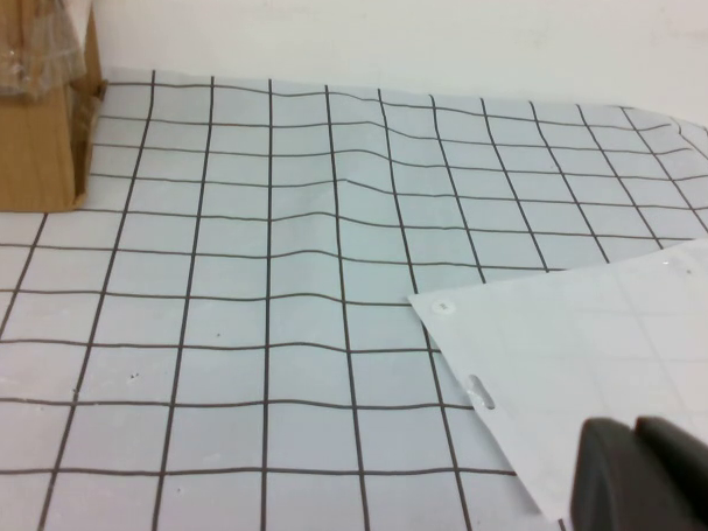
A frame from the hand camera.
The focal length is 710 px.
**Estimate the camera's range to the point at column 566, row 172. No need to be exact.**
Roughly 610 mm

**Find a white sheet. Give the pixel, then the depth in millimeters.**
column 595, row 370, 441 mm

